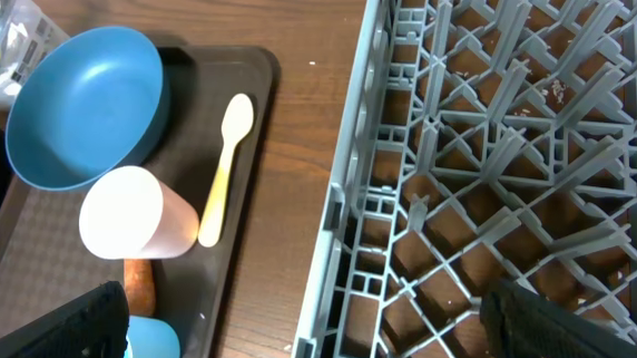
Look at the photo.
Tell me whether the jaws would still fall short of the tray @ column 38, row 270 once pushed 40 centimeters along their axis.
No.

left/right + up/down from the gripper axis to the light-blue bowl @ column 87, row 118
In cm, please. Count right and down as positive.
[-26.4, 4.5]

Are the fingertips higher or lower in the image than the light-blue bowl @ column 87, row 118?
Lower.

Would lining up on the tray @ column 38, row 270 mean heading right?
No.

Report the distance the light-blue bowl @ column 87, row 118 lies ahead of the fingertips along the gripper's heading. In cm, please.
36.1

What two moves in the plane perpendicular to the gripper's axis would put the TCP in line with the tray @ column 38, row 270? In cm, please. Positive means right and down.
[-28.6, 18.2]

